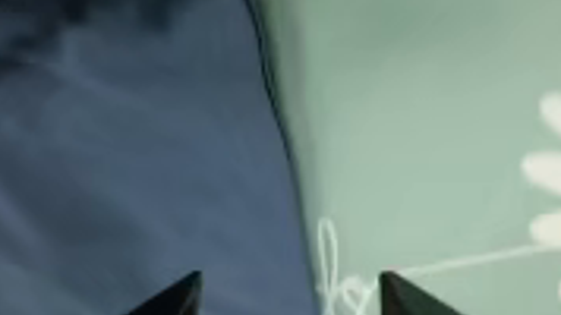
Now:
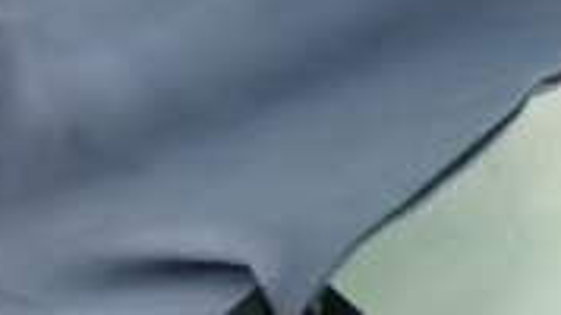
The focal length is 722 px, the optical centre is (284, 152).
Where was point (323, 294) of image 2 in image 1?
on the gripper
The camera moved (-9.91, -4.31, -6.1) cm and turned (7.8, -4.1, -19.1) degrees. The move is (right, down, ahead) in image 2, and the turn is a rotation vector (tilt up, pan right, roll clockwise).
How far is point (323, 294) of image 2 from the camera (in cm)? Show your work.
Same point in image 1: it moves with the camera, so can't triangulate
Depth by eye: about 17.5 cm
